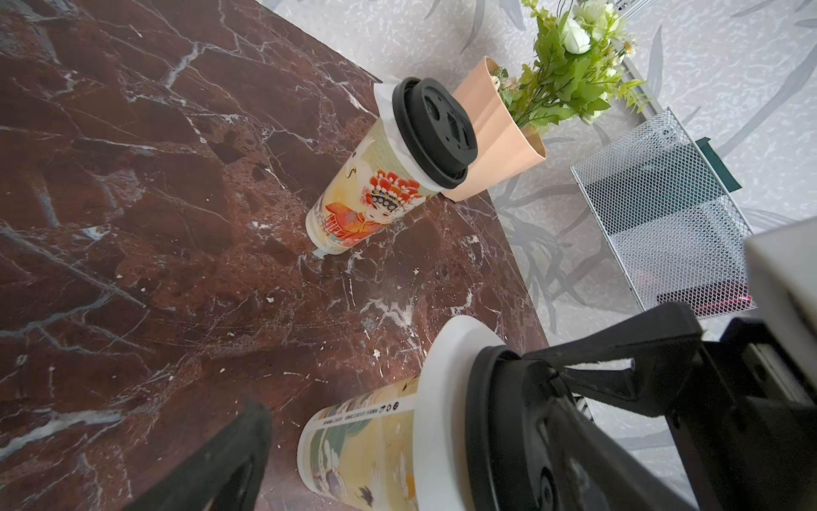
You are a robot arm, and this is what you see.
- How big is the sideways gap from the hand to the black lid @ (432, 119), and which way? In cm, please. Answer in JSON. Positive means right.
- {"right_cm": 1.9}
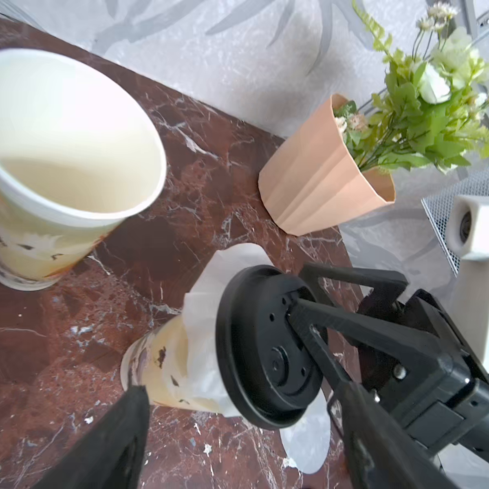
- How big is the sideways gap from the hand to the peach plant pot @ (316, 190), and which way? In cm, please. Answer in JSON. Use signs: + is right.
- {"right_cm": 11.7}
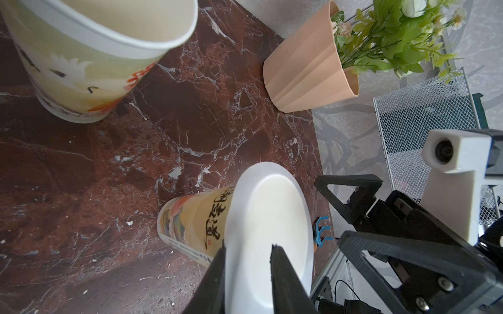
- How big is the sideways gap from the hand to the peach plant pot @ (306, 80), and which way? In cm, please. Answer in JSON. Count right as positive.
- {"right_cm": 12.2}
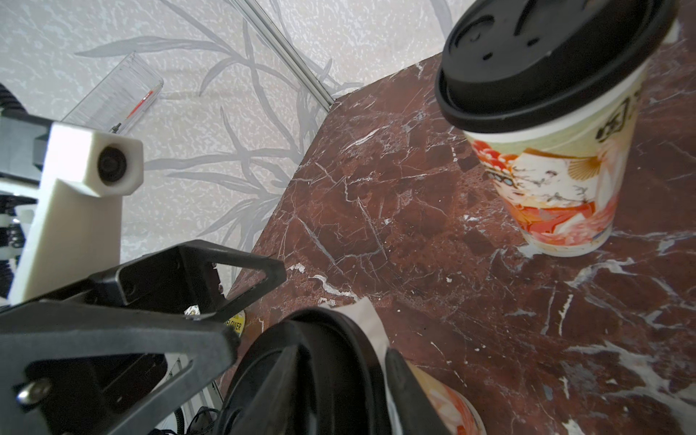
- How big is the sideways gap from the hand to the black lid @ (535, 56), and which way? In cm, please. Answer in JSON. Count right as positive.
- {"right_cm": 7.5}
